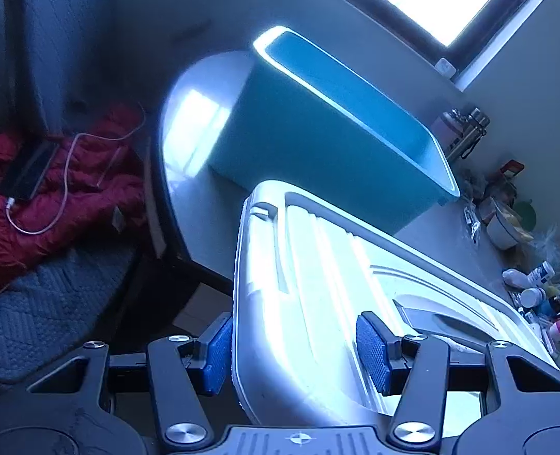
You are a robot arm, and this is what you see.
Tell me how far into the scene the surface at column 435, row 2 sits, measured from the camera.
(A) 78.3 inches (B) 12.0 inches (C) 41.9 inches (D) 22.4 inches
C
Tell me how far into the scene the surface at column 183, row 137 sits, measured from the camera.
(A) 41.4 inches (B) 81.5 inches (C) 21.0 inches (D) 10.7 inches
C
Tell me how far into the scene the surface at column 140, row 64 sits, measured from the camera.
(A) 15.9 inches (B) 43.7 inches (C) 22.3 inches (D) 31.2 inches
B
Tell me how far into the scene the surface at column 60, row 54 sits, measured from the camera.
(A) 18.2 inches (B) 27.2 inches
B
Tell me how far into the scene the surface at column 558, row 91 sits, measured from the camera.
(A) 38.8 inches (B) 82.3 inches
A
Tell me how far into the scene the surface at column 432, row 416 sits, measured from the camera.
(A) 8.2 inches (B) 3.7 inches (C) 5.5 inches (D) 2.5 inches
D
